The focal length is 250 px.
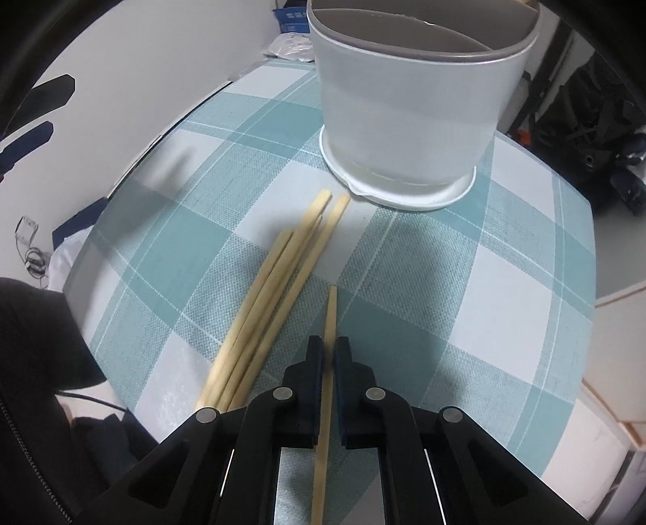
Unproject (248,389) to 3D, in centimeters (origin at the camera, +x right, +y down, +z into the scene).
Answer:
(-4.4, 5.9, 12.0)

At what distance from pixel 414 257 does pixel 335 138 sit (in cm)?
8.4

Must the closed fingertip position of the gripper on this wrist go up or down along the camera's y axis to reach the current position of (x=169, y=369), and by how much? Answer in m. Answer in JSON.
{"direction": "down", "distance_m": 0.019}

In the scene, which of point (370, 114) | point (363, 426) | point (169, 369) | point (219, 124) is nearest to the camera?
point (363, 426)

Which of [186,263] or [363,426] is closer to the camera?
[363,426]

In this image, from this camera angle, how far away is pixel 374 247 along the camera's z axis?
5.71 inches

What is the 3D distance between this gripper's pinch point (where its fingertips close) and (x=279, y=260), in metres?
0.058

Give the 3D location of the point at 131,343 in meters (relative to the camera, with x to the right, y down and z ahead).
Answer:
(-0.138, 0.043, 0.128)

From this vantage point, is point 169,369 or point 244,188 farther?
point 244,188

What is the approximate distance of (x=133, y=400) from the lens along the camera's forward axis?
11.6cm

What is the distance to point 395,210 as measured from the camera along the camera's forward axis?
6.02 inches

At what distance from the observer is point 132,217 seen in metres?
0.158

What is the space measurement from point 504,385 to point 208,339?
0.181 metres

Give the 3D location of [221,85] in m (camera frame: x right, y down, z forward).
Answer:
(-0.471, -0.846, 0.761)

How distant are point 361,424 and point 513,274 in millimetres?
142

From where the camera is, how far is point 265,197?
15.8 centimetres

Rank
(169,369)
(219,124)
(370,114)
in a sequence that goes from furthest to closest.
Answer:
(219,124), (169,369), (370,114)

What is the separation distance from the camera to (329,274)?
0.461ft

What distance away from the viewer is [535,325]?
0.409 ft

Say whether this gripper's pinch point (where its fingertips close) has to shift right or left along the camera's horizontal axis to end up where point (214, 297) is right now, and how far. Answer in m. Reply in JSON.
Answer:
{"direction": "left", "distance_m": 0.070}

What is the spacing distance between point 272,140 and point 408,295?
0.158 metres

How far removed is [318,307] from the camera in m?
0.135

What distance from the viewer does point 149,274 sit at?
5.64 inches

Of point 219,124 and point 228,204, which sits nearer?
point 228,204

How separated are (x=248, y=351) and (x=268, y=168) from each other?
0.128 meters

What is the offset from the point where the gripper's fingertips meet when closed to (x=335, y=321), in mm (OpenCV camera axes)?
(2, -15, 2)
